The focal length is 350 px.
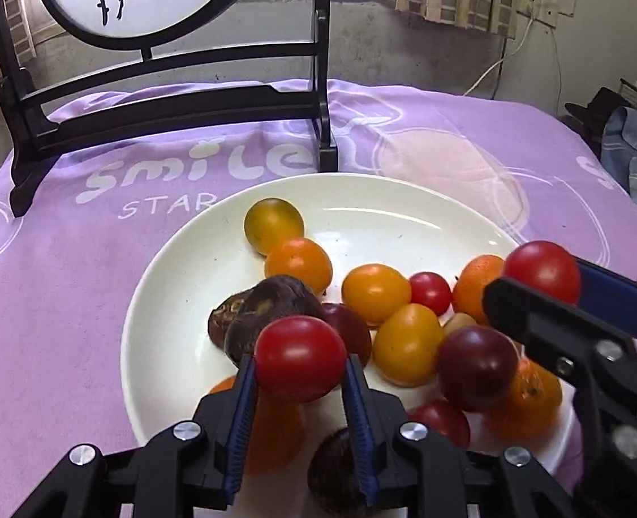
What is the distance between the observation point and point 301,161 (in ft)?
1.056

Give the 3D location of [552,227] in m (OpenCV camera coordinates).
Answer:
(0.222, -0.033, 0.275)

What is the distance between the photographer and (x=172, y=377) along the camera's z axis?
0.531 feet

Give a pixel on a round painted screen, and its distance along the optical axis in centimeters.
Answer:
(155,9), 23.2 centimeters

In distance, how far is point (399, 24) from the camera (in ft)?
2.594

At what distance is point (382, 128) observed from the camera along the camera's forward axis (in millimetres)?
368

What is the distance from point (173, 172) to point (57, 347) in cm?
19.2

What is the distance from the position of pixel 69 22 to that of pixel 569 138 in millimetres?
678

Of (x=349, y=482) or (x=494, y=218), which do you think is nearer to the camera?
(x=349, y=482)

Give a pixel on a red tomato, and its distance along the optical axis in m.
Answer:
(300, 358), 0.103 m

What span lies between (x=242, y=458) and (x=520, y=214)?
0.307 m

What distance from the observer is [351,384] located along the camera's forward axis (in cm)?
9.9

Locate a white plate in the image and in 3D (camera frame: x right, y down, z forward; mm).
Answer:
[168, 270], at (-89, 6, 195)

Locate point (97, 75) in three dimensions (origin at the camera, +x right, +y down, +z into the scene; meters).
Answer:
(-0.218, -0.191, 0.264)

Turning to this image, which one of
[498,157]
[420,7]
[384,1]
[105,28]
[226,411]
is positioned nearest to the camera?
[226,411]

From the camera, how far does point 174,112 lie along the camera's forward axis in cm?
31.9

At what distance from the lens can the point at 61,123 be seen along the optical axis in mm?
295

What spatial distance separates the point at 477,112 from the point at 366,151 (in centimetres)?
21.1

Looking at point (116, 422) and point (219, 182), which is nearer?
point (116, 422)

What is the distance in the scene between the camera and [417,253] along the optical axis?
244 mm
